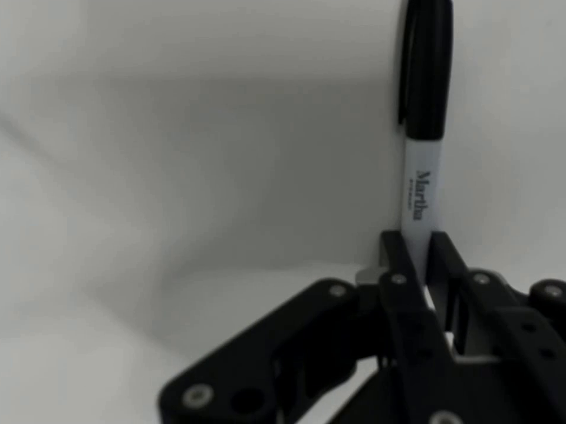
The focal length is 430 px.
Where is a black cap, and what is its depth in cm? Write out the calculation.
Location: (427, 42)
Endpoints: (401, 67), (450, 71)
Span in pixels = √((450 - 401)² + (71 - 67)²) = 49 px
Real span ≈ 1.7 cm
Distance from the camera = focal length · real span / span in pixels = 430 · 1.7 / 49 = 14.9 cm
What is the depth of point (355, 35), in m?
0.143
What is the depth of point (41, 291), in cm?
16.7
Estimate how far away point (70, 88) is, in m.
0.142
